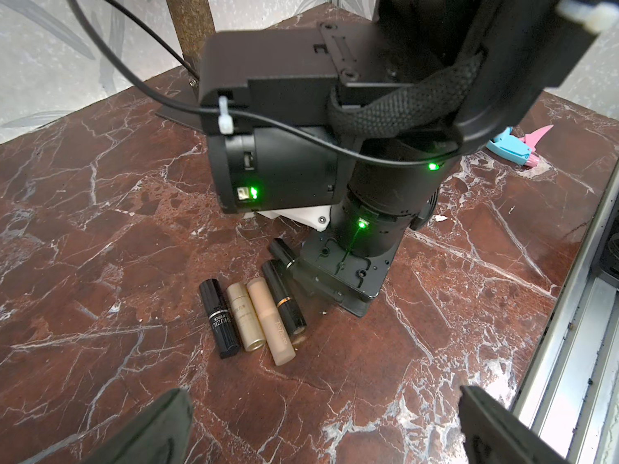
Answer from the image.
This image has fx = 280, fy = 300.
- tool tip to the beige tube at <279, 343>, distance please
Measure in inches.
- 6.7 inches in a straight line.
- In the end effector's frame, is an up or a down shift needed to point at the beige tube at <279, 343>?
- Go down.
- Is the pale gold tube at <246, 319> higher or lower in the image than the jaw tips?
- The pale gold tube at <246, 319> is higher in the image.
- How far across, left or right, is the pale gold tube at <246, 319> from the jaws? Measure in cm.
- Should be 7.4 centimetres left.
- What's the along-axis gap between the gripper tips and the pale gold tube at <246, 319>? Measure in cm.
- 14.6 centimetres along the approach axis.
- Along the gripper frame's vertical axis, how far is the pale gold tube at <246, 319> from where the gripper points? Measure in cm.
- Move 9.3 centimetres down.
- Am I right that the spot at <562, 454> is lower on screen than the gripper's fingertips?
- Yes.
